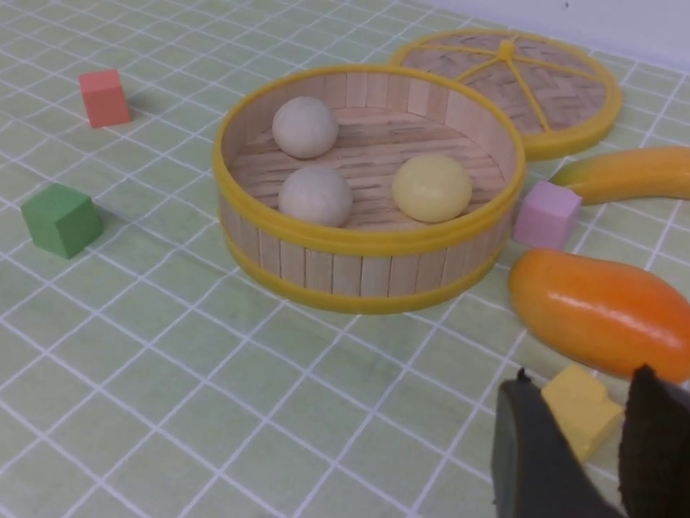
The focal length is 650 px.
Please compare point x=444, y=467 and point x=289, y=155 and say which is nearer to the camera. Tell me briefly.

That would be point x=444, y=467.

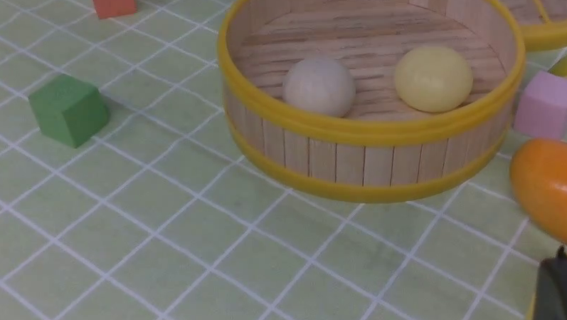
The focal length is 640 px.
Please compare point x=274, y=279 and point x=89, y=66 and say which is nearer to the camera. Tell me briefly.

That would be point x=274, y=279.

